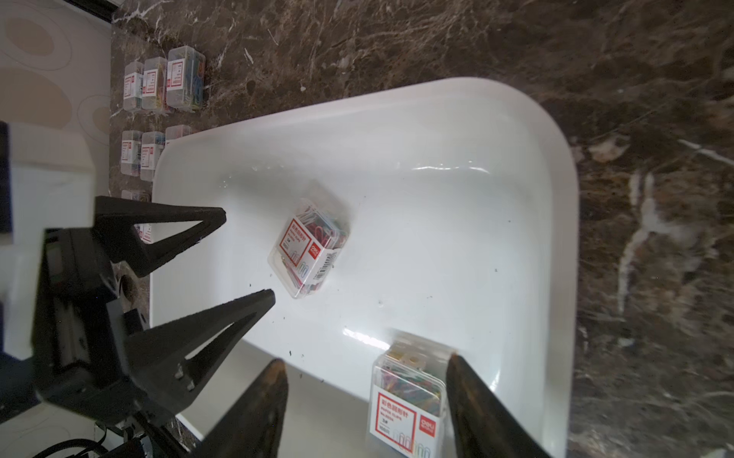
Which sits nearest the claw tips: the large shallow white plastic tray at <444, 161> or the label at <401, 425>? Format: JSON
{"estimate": "label"}
